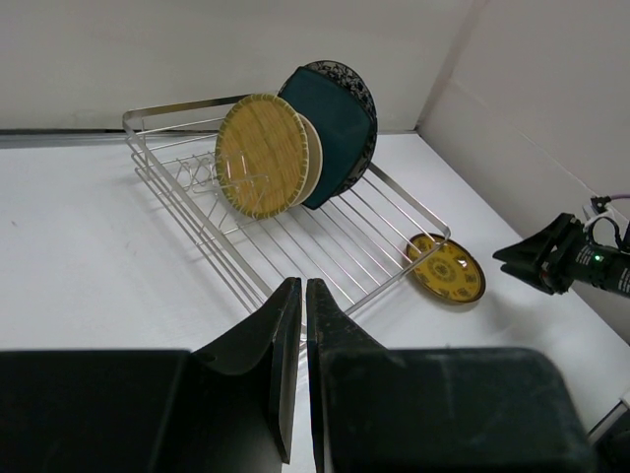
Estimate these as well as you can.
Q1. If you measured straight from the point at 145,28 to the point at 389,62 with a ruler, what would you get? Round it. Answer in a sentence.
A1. The actual distance between the point at 145,28 and the point at 389,62 is close to 51 centimetres.

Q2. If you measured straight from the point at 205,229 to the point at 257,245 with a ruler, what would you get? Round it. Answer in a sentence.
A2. The actual distance between the point at 205,229 and the point at 257,245 is close to 8 centimetres.

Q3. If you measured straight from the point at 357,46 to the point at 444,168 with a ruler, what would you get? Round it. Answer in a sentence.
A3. The actual distance between the point at 357,46 and the point at 444,168 is close to 35 centimetres.

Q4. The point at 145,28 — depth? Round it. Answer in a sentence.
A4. Looking through the camera, the point at 145,28 is about 56 centimetres away.

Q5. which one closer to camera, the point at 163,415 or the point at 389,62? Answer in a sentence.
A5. Comparing the point at 163,415 with the point at 389,62, the nearer to the camera is the point at 163,415.

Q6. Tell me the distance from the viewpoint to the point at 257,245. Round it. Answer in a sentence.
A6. Measured from the camera, the point at 257,245 is 57 centimetres away.

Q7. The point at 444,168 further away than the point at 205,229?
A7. yes

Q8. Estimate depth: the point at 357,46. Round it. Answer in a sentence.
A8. From where the picture was taken, the point at 357,46 is about 77 centimetres away.

